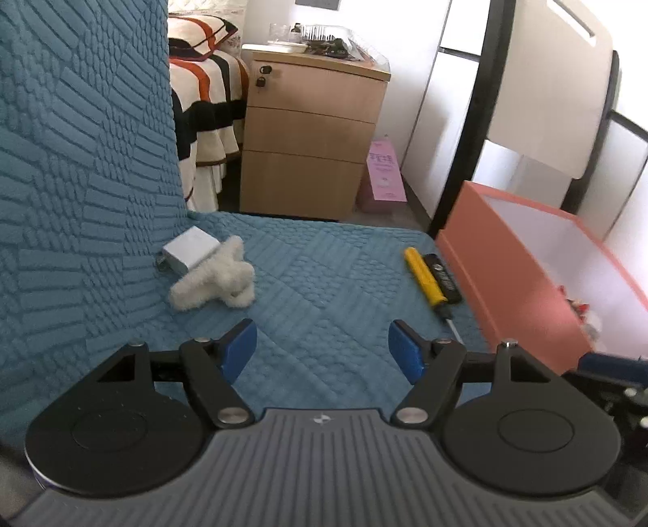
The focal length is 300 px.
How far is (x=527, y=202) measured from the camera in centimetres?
39.3

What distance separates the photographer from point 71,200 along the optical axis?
142mm

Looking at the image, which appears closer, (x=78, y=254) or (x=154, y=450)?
(x=154, y=450)

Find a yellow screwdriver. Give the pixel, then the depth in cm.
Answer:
(425,277), 35.1 cm

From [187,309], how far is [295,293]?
0.114 metres

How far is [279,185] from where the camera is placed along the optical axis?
0.962 m

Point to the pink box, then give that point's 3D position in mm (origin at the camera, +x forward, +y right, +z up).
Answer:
(523,284), at (256, 201, -31)

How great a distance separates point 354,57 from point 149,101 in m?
0.865

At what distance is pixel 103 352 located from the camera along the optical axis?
0.166 metres

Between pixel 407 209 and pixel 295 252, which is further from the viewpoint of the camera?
pixel 407 209

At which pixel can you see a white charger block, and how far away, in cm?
[189,253], 29.4 cm

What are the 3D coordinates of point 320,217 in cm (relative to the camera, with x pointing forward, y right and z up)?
(108.4, -1.2, 12.9)

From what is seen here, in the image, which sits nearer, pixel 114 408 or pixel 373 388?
pixel 114 408

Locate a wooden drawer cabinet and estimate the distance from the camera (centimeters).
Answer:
(308, 146), 88.2 centimeters

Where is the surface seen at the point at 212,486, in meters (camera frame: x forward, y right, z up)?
(0.038, -0.019, -0.040)

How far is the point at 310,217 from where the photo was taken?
42.03 inches

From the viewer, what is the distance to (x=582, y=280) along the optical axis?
0.398 meters

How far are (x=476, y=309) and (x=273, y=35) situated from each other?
3.584ft

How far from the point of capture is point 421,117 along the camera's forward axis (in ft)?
3.947

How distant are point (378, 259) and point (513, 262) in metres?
0.171

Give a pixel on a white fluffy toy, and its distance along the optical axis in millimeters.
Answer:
(219, 282), 269 millimeters

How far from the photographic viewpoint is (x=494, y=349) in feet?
0.931
